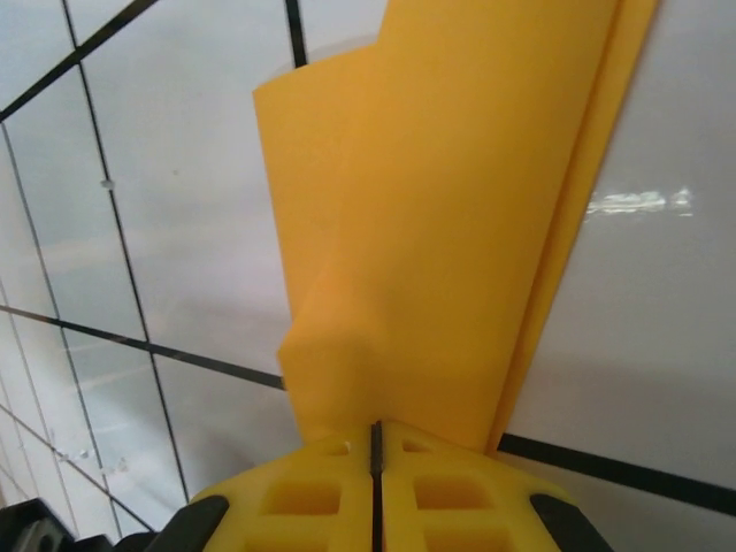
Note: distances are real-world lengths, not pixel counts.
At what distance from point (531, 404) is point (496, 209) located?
3.2 centimetres

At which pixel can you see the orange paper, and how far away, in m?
(460,207), 0.071 m

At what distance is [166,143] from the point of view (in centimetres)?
12.4

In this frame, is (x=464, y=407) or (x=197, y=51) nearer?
(x=464, y=407)

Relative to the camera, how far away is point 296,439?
0.119m

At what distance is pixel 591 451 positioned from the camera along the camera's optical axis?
0.070 meters

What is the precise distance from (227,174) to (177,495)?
0.142m

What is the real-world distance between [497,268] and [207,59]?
8.3 centimetres

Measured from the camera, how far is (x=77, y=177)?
169mm

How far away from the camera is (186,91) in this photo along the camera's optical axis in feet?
0.369

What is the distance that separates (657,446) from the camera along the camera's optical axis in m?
0.063

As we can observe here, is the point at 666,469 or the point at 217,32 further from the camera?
the point at 217,32

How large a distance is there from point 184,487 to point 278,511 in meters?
0.133

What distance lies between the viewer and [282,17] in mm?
87

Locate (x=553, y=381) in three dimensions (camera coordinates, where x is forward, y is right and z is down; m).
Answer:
(0.071, 0.029, 0.016)

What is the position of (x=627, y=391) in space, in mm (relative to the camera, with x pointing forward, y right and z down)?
(64, 37, 16)

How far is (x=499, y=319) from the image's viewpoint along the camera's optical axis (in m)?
0.072
